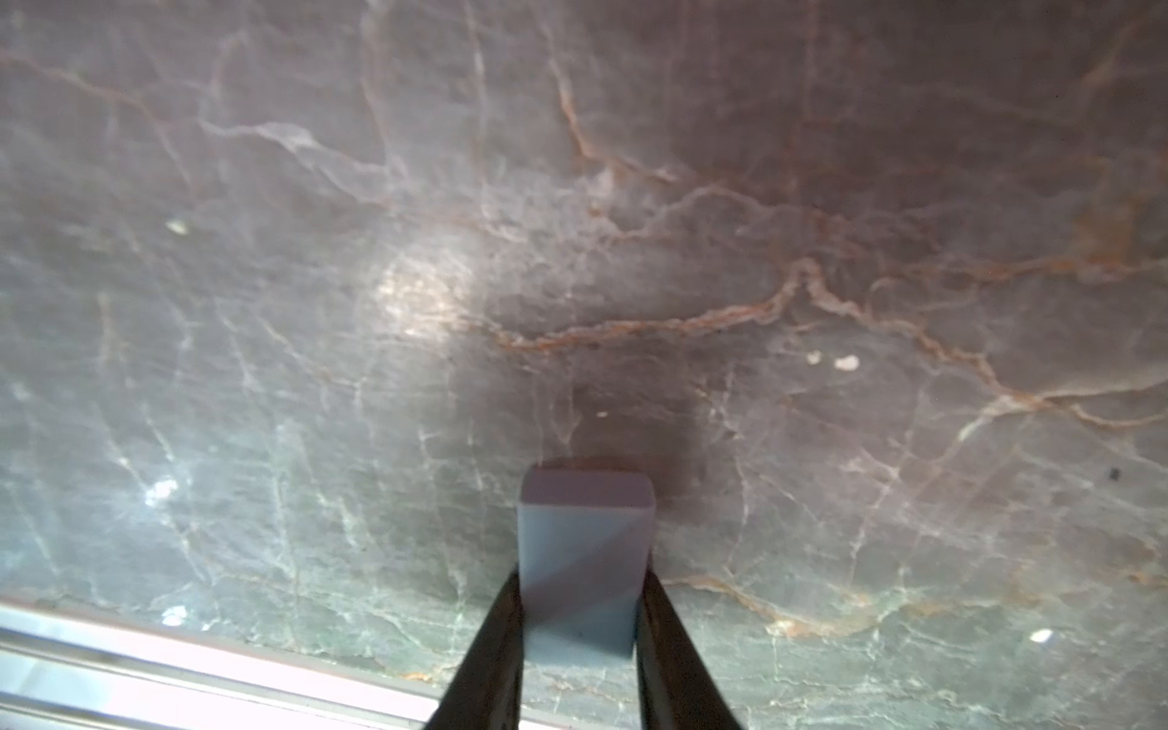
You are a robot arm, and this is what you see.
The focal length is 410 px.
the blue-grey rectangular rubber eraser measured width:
25 millimetres
